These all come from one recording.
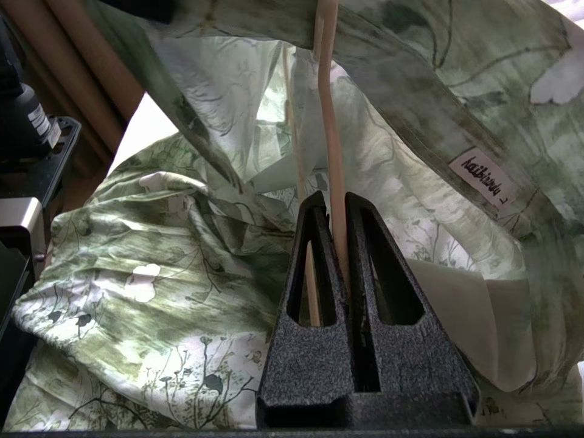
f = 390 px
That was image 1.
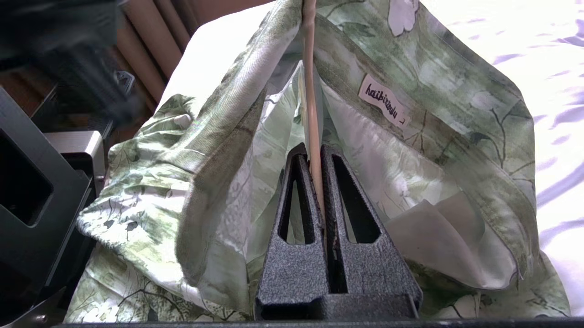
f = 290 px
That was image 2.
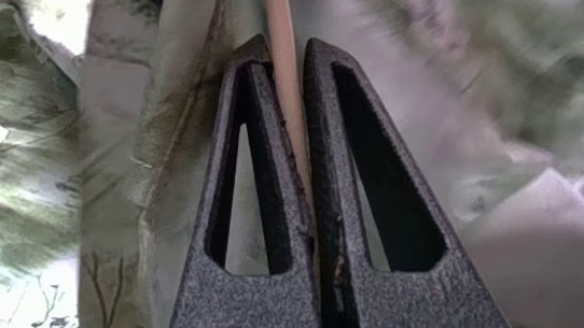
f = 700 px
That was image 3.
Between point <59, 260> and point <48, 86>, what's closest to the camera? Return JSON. {"estimate": "point <59, 260>"}
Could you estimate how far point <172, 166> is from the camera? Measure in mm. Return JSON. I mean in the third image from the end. {"estimate_mm": 509}
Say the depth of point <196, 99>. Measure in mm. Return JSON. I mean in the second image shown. {"estimate_mm": 475}
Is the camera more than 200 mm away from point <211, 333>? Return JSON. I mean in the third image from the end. {"estimate": true}
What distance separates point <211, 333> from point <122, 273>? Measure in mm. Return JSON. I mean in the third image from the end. {"estimate_mm": 130}
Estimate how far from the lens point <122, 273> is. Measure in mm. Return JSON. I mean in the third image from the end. {"estimate_mm": 407}
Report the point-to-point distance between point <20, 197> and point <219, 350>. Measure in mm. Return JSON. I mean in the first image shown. {"estimate_mm": 427}
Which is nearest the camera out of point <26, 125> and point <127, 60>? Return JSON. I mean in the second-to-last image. {"estimate": "point <26, 125>"}
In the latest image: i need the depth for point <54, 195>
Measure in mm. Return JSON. {"estimate_mm": 322}
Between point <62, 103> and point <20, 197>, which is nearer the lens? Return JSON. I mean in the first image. {"estimate": "point <20, 197>"}
